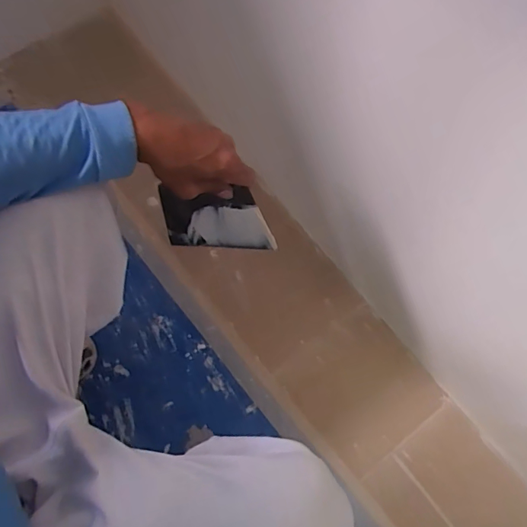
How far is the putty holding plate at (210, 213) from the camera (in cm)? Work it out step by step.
Edges: (159, 184), (277, 248)
Physical span ~ 16.3 cm
Span in the image = sqrt((277 - 159)**2 + (248 - 184)**2) = 134 px
Focal length ~ 450 px
Distance from the camera = focal length * physical span / span in the image = 450 * 16.3 / 134 = 54.7 cm
